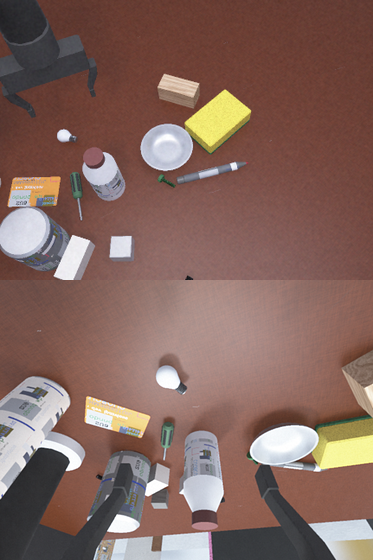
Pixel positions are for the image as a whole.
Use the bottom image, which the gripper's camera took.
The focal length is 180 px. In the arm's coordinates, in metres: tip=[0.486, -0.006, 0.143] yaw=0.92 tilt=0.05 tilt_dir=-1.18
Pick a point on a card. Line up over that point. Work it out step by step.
Card: at (115, 417)
Spot straight below the gripper: (194, 381)
Error right in the image ≈ -0.109 m
Error up in the image ≈ -0.065 m
Image right, in the arm's axes = (cos(yaw), sin(yaw)) = (cos(0.92), sin(0.92)) = (0.606, 0.796)
Image up, in the arm's axes = (-sin(yaw), cos(yaw)) = (-0.796, 0.606)
Move = error right × image right + error up × image up = -0.109 × (0.606, 0.796) + (-0.065) × (-0.796, 0.606) = (-0.014, -0.126) m
Target = tip + move = (0.486, -0.006) + (-0.014, -0.126) = (0.472, -0.132) m
Length of the move = √((-0.014)² + (-0.126)²) = 0.127 m
Already lined up (within 0.02 m)? 0.127 ≥ 0.02, so no
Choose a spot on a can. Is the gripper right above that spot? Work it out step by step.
Can: at (27, 423)
Spot straight below the gripper: (194, 381)
Error right in the image ≈ -0.162 m
Error up in the image ≈ -0.012 m
Image right, in the arm's axes = (cos(yaw), sin(yaw)) = (cos(0.92), sin(0.92)) = (0.606, 0.796)
Image up, in the arm's axes = (-sin(yaw), cos(yaw)) = (-0.796, 0.606)
Move = error right × image right + error up × image up = -0.162 × (0.606, 0.796) + (-0.012) × (-0.796, 0.606) = (-0.089, -0.136) m
Target = tip + move = (0.486, -0.006) + (-0.089, -0.136) = (0.397, -0.142) m
Length of the move = √((-0.089)² + (-0.136)²) = 0.163 m
Lined up (within 0.02 m)? 0.163 ≥ 0.02, so no
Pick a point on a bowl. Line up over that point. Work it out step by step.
Bowl: at (283, 443)
Spot straight below the gripper: (194, 381)
Error right in the image ≈ 0.149 m
Error up in the image ≈ -0.107 m
Image right, in the arm's axes = (cos(yaw), sin(yaw)) = (cos(0.92), sin(0.92)) = (0.606, 0.796)
Image up, in the arm's axes = (-sin(yaw), cos(yaw)) = (-0.796, 0.606)
Move = error right × image right + error up × image up = 0.149 × (0.606, 0.796) + (-0.107) × (-0.796, 0.606) = (0.175, 0.054) m
Target = tip + move = (0.486, -0.006) + (0.175, 0.054) = (0.661, 0.048) m
Length of the move = √(0.175² + 0.054²) = 0.183 m
Already lined up (within 0.02 m)? 0.183 ≥ 0.02, so no
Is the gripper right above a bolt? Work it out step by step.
Bolt: at (250, 458)
Spot straight below the gripper: (194, 381)
Error right in the image ≈ 0.102 m
Error up in the image ≈ -0.136 m
Image right, in the arm's axes = (cos(yaw), sin(yaw)) = (cos(0.92), sin(0.92)) = (0.606, 0.796)
Image up, in the arm's axes = (-sin(yaw), cos(yaw)) = (-0.796, 0.606)
Move = error right × image right + error up × image up = 0.102 × (0.606, 0.796) + (-0.136) × (-0.796, 0.606) = (0.170, -0.001) m
Target = tip + move = (0.486, -0.006) + (0.170, -0.001) = (0.656, -0.007) m
Length of the move = √(0.170² + (-0.001)²) = 0.170 m
Lined up (within 0.02 m)? 0.170 ≥ 0.02, so no
